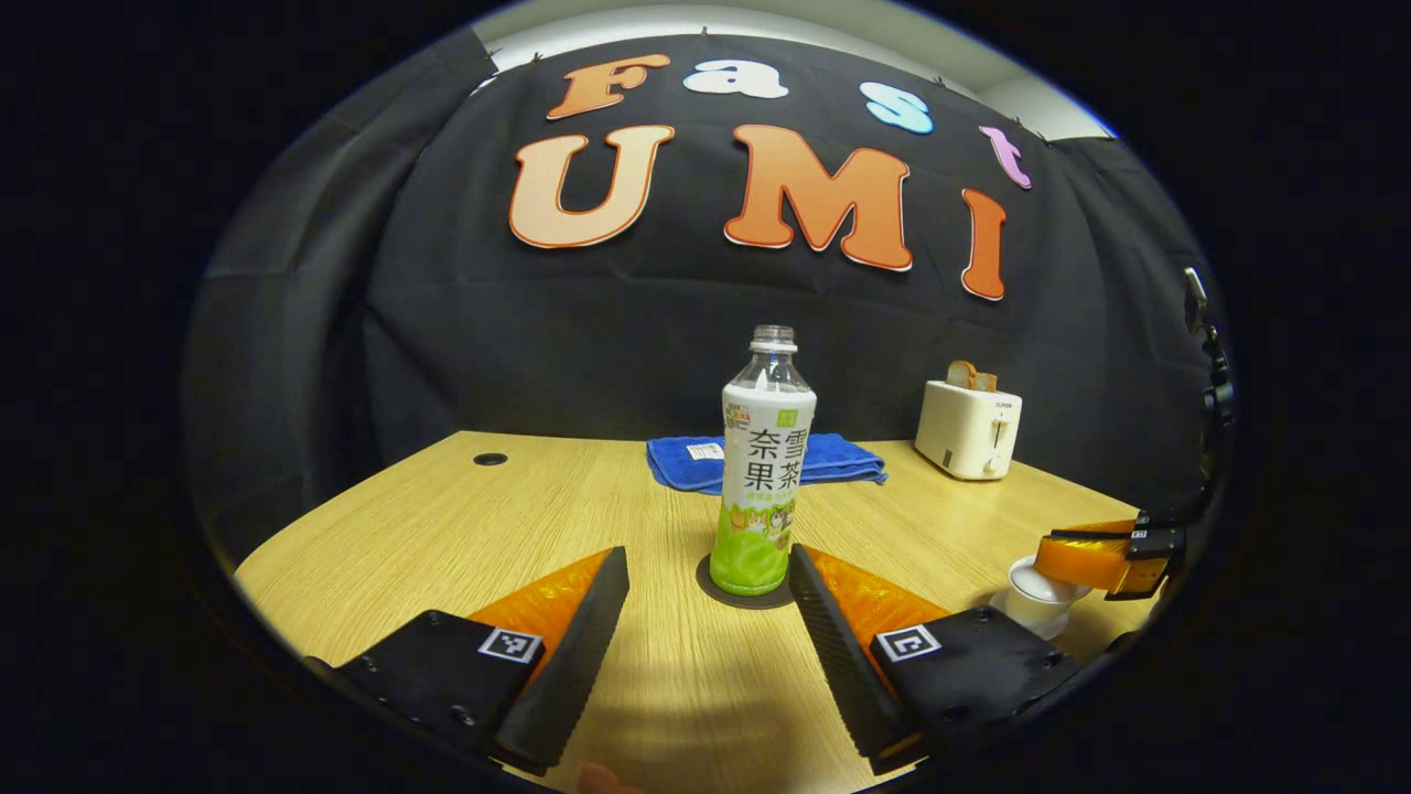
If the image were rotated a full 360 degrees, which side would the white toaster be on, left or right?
right
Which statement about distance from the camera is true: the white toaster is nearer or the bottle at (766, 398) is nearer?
the bottle is nearer
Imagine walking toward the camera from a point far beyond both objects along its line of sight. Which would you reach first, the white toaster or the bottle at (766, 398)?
the white toaster
